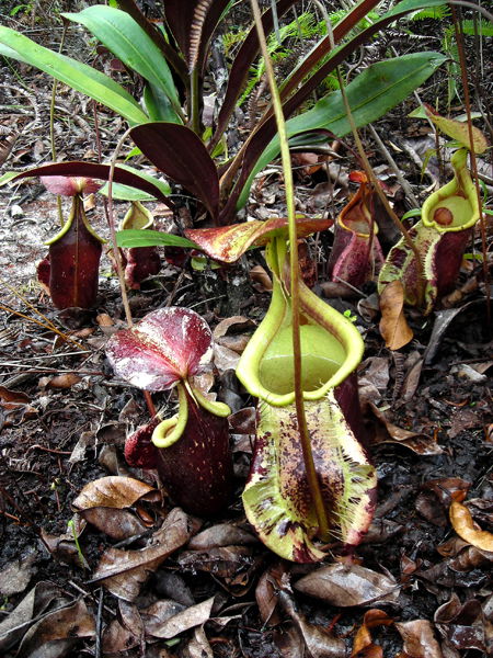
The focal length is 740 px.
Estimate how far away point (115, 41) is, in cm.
60.9
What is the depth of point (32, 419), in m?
0.61
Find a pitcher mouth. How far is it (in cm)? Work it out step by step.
Pixel: (317, 350)
Endpoints: (241, 382), (351, 322)
Size in pixels = √((351 - 241)² + (382 - 322)²) = 125 px
Real size ≈ 8.1 cm
Distance from the camera = focal length × real size / size in pixels = 740 × 8.1 / 125 = 48.0 cm
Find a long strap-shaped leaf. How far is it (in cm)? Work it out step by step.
Pixel: (333, 114)
Endpoints: (221, 215), (438, 53)
Size in pixels = √((438 - 221)² + (215 - 53)²) = 271 px
Real size ≈ 21.8 cm
Distance from the camera = focal length × real size / size in pixels = 740 × 21.8 / 271 = 59.5 cm
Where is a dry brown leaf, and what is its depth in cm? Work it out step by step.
Pixel: (144, 559)
Endpoints: (105, 586), (192, 519)
Size in pixels = √((192 - 105)² + (586 - 519)²) = 110 px
Real size ≈ 7.0 cm
Distance from the camera = focal length × real size / size in pixels = 740 × 7.0 / 110 = 47.1 cm
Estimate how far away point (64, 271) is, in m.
0.71
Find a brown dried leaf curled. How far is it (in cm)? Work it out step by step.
Pixel: (348, 586)
Endpoints: (296, 582), (397, 588)
Size in pixels = √((397 - 296)² + (588 - 582)²) = 101 px
Real size ≈ 6.1 cm
Distance from the camera = focal length × real size / size in pixels = 740 × 6.1 / 101 = 44.7 cm
